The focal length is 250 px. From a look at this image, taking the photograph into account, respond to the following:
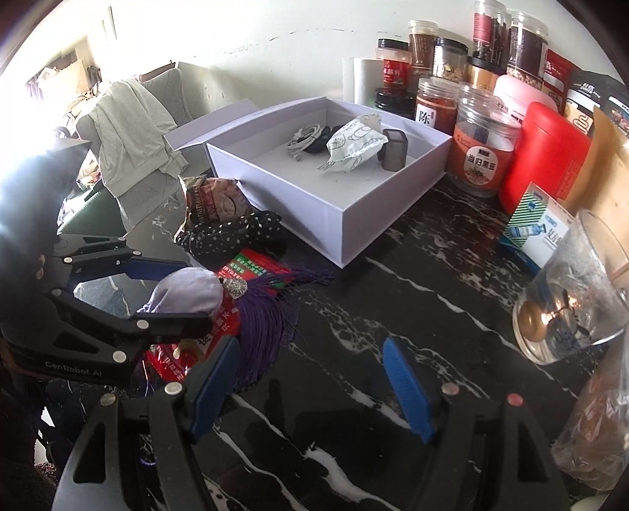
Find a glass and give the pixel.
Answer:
(577,291)

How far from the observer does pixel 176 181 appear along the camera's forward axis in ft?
2.51

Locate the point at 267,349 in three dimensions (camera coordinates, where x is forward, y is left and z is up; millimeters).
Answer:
(163, 33, -66)

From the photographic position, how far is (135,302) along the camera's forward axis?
19.3cm

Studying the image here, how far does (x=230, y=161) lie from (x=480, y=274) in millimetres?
277

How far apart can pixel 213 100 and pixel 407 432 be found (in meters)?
1.09

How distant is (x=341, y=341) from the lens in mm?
165

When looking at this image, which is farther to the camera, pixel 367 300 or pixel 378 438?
pixel 367 300

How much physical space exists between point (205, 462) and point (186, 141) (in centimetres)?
52.9

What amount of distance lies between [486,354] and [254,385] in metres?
0.18

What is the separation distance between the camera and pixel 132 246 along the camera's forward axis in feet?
0.80

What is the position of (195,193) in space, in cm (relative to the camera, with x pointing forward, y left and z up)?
(21.2, 11.4, 6.1)

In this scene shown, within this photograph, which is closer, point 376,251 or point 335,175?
point 376,251

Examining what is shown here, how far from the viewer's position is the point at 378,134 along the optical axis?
236 millimetres

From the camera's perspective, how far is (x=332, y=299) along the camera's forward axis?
18.7cm

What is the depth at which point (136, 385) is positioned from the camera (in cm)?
14.1

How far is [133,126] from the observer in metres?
0.59

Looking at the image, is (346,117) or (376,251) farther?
(346,117)
